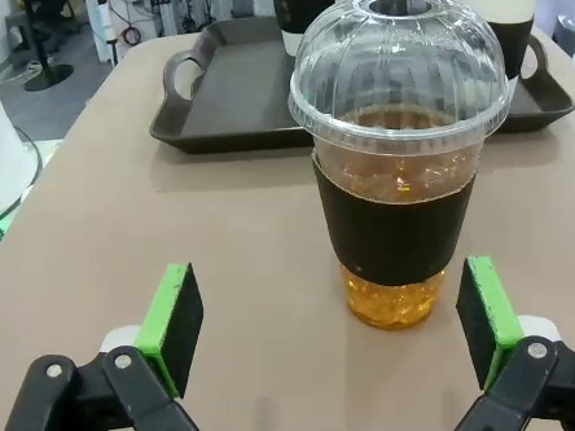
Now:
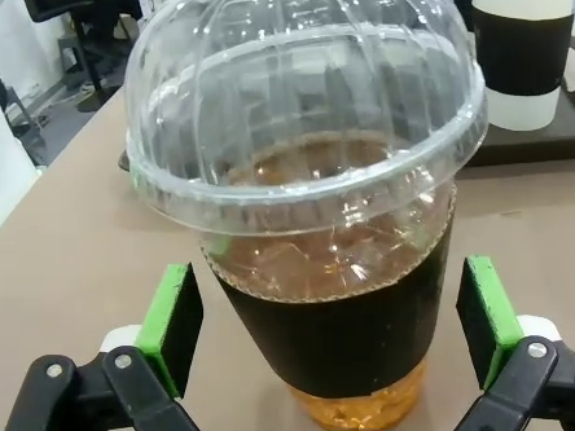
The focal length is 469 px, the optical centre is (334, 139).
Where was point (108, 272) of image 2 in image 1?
[154, 228]
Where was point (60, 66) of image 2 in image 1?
[6, 45]
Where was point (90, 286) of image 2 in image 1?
[139, 241]
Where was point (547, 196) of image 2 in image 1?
[510, 160]
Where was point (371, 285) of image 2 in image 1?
[445, 193]
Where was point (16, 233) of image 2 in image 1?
[46, 201]
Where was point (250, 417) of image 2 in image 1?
[311, 327]
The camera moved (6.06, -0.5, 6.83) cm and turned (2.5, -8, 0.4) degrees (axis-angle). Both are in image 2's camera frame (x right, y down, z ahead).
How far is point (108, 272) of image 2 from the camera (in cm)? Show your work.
In image 1: (154, 228)
Lens distortion: too large to triangulate
Depth by eye ≈ 27.5 cm
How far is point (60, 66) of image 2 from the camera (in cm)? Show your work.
In image 1: (6, 45)
Lens distortion: too large to triangulate
Depth by eye ≈ 315.1 cm
